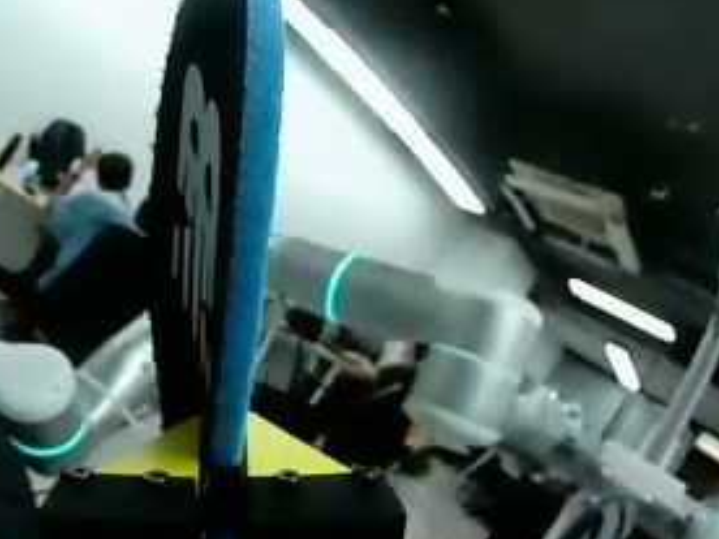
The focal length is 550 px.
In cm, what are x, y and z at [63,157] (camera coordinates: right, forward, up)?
(-160.9, 265.9, 60.5)

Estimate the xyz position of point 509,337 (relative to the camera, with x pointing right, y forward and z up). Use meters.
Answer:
(0.173, 0.611, -0.078)

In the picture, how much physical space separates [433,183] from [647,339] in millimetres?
3420

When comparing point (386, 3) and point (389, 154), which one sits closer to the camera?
point (386, 3)

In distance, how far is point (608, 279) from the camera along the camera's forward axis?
17.059ft

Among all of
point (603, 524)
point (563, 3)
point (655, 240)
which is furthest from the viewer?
point (655, 240)

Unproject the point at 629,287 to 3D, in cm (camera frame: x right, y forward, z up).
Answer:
(270.6, 501.7, -23.9)

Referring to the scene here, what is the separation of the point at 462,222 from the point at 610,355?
269.3 centimetres

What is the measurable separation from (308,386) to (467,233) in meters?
2.249

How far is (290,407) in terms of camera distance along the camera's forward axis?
3.773m

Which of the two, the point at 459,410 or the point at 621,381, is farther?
the point at 621,381

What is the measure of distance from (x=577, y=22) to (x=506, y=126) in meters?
1.715

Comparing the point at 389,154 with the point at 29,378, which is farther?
the point at 389,154

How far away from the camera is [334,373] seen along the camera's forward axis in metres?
4.144

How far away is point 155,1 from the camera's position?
2773 millimetres

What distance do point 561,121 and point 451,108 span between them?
2.911ft

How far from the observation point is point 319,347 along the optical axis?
3975 mm

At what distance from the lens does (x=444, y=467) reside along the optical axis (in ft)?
19.038

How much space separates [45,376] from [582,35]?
3365 millimetres

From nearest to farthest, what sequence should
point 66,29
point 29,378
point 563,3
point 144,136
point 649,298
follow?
1. point 29,378
2. point 66,29
3. point 563,3
4. point 144,136
5. point 649,298

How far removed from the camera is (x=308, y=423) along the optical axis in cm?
357.8

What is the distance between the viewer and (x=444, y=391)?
607mm

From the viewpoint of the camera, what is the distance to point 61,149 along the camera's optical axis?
2649 millimetres
